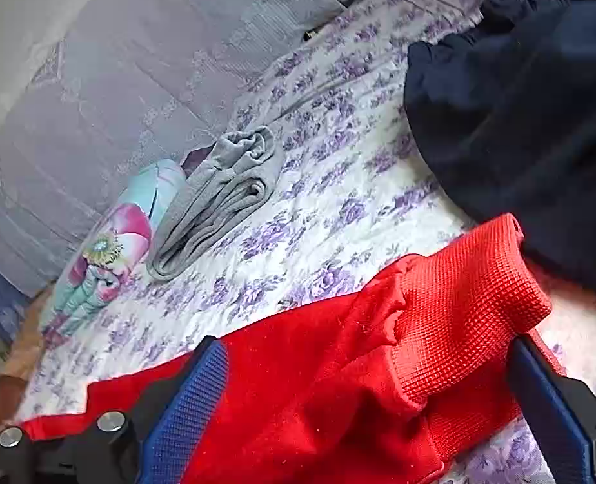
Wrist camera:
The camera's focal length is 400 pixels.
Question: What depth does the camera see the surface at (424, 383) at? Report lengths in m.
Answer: 0.104 meters

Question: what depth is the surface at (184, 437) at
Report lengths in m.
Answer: 0.088 meters

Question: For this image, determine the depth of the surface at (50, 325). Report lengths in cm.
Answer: 86.9 centimeters

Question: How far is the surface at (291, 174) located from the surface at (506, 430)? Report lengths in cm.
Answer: 45.2 centimeters

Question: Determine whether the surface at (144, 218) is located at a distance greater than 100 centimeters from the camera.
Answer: no

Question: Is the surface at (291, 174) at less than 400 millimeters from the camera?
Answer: no

